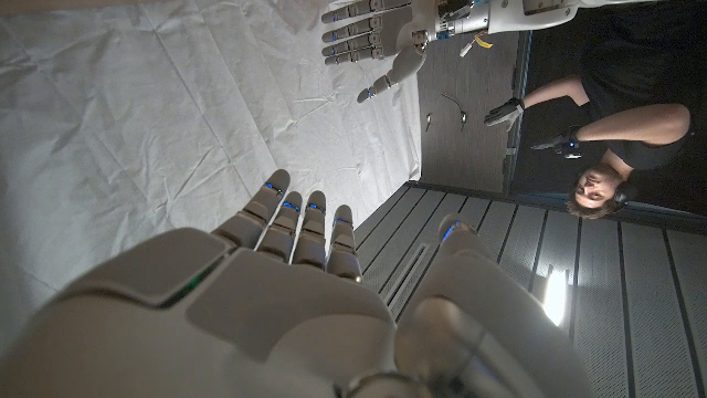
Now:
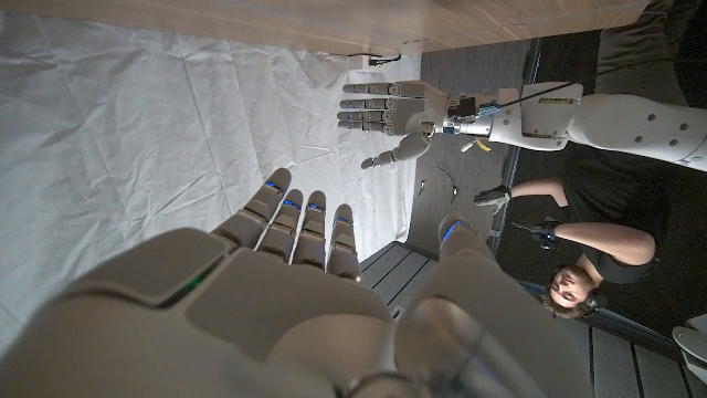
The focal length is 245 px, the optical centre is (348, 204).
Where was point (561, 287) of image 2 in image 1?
[587, 189]
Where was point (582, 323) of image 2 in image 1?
[611, 221]
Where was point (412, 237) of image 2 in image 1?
[425, 174]
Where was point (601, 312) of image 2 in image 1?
[630, 205]
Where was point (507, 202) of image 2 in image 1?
[521, 115]
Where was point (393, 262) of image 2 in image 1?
[410, 206]
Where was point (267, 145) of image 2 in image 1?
[262, 107]
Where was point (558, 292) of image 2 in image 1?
[583, 195]
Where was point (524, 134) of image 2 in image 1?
[527, 13]
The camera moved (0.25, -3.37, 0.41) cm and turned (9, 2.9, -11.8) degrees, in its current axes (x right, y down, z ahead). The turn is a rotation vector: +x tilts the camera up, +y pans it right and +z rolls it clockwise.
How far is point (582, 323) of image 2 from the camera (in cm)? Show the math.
Same point in image 1: (611, 221)
Lens distortion: small, but non-square pixels can throw off triangulation
Estimated depth ≈ 172.2 cm
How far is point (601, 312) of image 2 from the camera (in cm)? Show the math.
Same point in image 1: (630, 205)
Lens distortion: small, but non-square pixels can throw off triangulation
Estimated depth ≈ 165.3 cm
